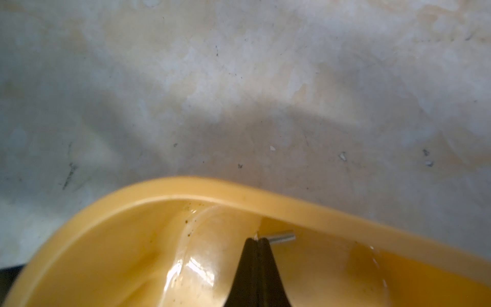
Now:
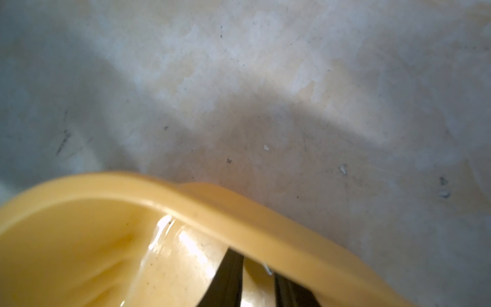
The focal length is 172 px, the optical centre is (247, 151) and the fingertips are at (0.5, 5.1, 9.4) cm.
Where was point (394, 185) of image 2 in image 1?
[388, 162]
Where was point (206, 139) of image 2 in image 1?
[215, 149]
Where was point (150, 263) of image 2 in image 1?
[174, 280]
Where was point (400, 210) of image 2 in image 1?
[396, 183]
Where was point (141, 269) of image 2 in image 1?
[166, 286]
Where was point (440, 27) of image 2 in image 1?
[400, 27]
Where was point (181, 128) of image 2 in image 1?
[190, 142]
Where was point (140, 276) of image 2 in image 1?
[165, 295]
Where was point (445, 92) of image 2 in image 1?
[413, 79]
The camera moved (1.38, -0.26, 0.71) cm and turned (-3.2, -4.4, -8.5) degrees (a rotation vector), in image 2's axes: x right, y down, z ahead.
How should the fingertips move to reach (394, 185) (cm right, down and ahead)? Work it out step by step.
In image 1: (388, 162)
Lens distortion: small
With the camera's turn undone = (388, 162) rotated by (3.2, 4.4, 8.5) degrees = (408, 176)
Disparity in x = 408 − 394 = 14 px
Pixels from centre = 408 − 247 = 161 px
Depth = (focal length × move right − pixels from centre × move ahead) / disparity = (172 × 1.38 − 161 × 0.71) / 14 = (237.36 − 114.31) / 14 = 123.05 / 14 = 8.8 cm
Right of the camera = (x − centre x) × depth / focal length = (394 − 247) × 8.8 / 172 = 7.5 cm
Down from the camera = (y − centre y) × depth / focal length = (185 − 151) × 8.8 / 172 = 1.7 cm
From the fingertips = (right, down, depth) − fingertips = (7.5, 1.7, 8.8) − (0.5, 5.1, 9.4) = (7.0, -3.4, -0.6) cm
Between the fingers? no
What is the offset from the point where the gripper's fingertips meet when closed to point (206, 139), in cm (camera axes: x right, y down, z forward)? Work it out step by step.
In image 1: (215, 149)
Lens distortion: small
With the camera's turn undone = (215, 149) rotated by (3.2, 4.4, 8.5) degrees = (230, 136)
Disparity in x = 230 − 206 = 24 px
Pixels from centre = 230 − 247 = -17 px
Depth = (focal length × move right − pixels from centre × move ahead) / disparity = (172 × 1.38 − (-17) × 0.71) / 24 = (237.36 − (-12.07)) / 24 = 249.43 / 24 = 10.4 cm
Right of the camera = (x − centre x) × depth / focal length = (206 − 247) × 10.4 / 172 = -2.5 cm
Down from the camera = (y − centre y) × depth / focal length = (139 − 151) × 10.4 / 172 = -0.7 cm
From the fingertips = (right, down, depth) − fingertips = (-2.5, -0.7, 10.4) − (0.5, 5.1, 9.4) = (-3.0, -5.8, 1.0) cm
Between the fingers? no
